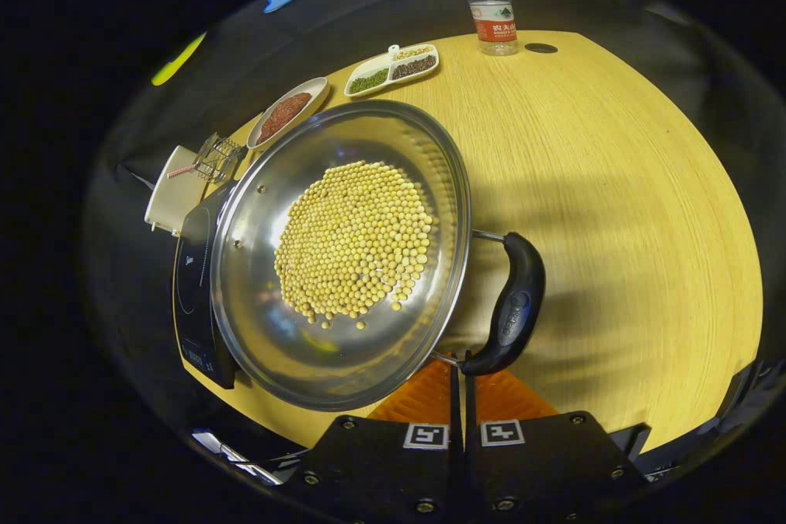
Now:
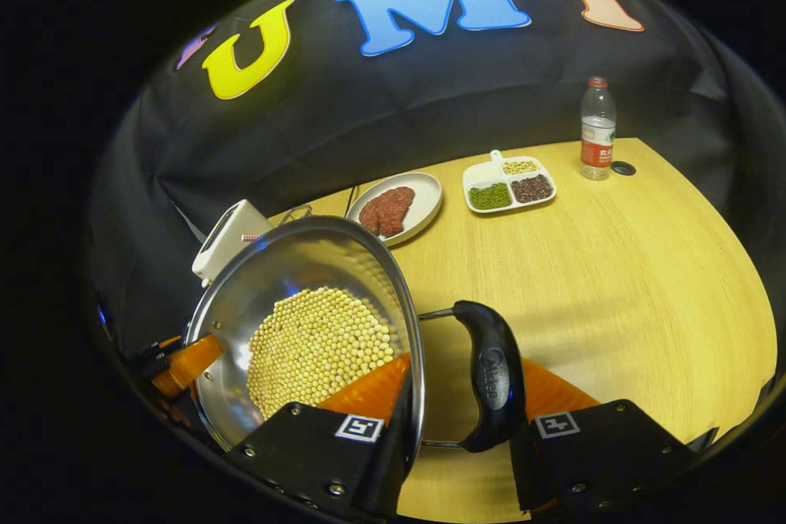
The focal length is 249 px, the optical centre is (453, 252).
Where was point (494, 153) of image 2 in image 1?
[392, 47]
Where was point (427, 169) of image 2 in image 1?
[328, 74]
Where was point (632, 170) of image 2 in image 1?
[553, 50]
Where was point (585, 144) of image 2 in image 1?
[476, 23]
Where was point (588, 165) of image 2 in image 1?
[487, 43]
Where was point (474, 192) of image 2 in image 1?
[357, 81]
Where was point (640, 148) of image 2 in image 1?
[575, 39]
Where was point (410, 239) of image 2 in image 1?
hidden
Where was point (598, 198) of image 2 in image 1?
[492, 68]
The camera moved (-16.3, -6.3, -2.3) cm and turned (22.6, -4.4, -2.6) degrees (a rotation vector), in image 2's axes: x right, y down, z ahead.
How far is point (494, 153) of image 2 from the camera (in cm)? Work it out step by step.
In image 1: (392, 47)
Lens distortion: too large to triangulate
Depth by eye ≈ 50.4 cm
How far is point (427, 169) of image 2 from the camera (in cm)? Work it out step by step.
In image 1: (328, 74)
Lens distortion: too large to triangulate
Depth by eye ≈ 57.9 cm
